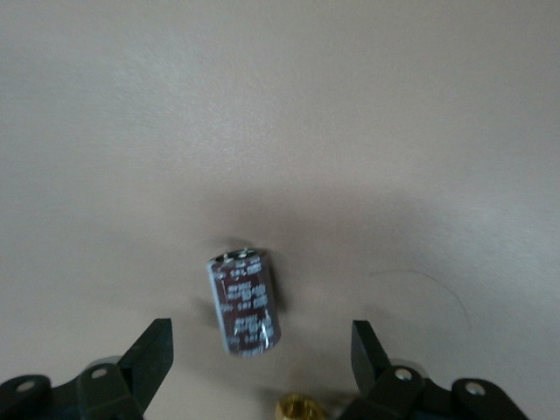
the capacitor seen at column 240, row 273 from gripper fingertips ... 1.4 in
